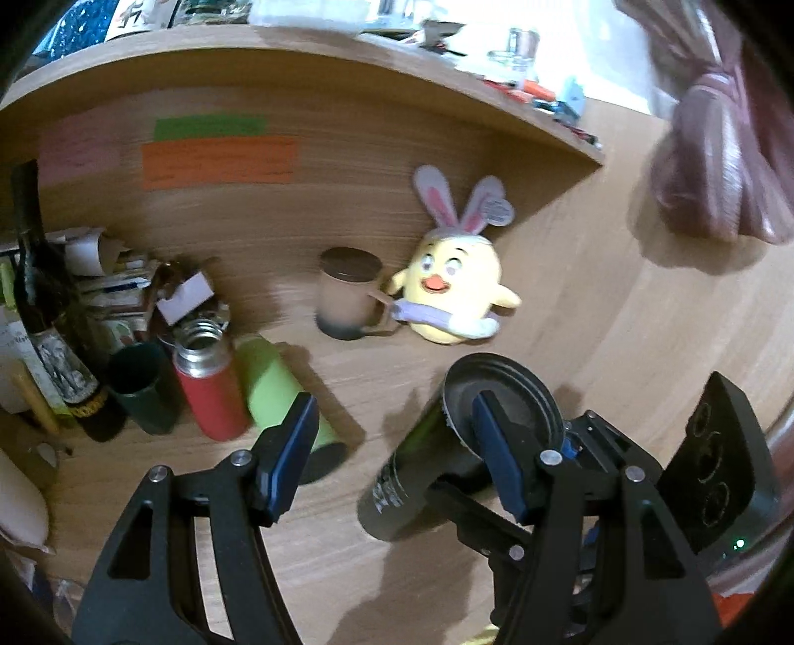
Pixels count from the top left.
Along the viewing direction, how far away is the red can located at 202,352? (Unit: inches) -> 8.4 inches
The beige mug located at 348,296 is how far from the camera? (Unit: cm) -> 40.6 centimetres
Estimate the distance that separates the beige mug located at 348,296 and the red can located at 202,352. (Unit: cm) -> 22.3 centimetres
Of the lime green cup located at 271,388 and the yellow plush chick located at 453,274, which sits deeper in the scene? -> the yellow plush chick
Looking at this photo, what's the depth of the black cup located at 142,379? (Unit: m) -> 0.246 metres
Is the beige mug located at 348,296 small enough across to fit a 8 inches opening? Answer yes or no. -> yes
